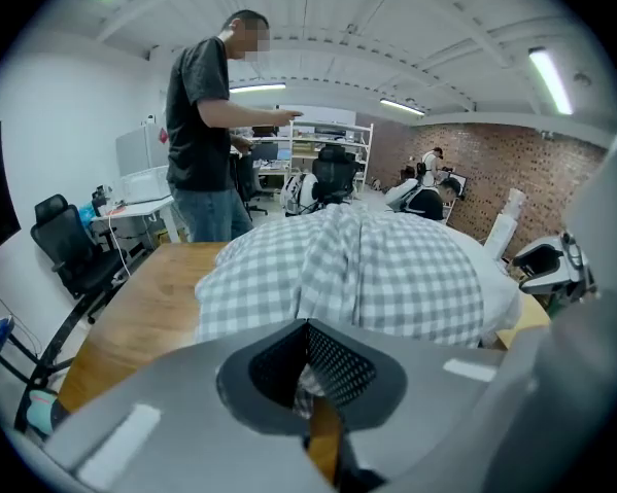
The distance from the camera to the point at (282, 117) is 56.6 cm.
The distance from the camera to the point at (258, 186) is 221.7 cm.
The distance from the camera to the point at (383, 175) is 510.2 cm.
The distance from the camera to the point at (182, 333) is 20.9 cm.
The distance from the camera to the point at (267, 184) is 384.7 cm.
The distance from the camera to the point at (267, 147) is 281.9 cm.
